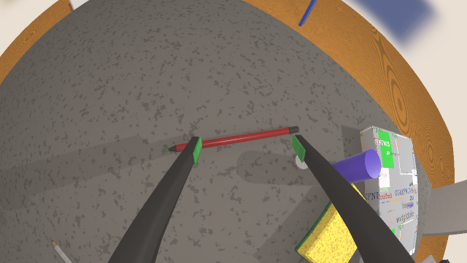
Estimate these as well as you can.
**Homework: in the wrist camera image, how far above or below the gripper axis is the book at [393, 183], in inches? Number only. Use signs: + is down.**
2.6

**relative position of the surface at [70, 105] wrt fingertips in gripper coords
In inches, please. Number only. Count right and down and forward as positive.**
(-8.6, -1.3, 1.1)

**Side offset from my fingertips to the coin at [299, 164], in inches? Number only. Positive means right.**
2.3

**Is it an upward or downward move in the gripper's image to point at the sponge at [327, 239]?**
down

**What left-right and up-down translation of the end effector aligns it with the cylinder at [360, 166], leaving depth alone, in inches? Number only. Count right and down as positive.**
(4.2, 0.8)

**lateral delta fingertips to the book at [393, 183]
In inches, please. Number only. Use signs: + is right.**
8.2

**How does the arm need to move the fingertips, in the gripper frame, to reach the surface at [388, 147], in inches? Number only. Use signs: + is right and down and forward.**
(8.2, 1.2, 1.3)

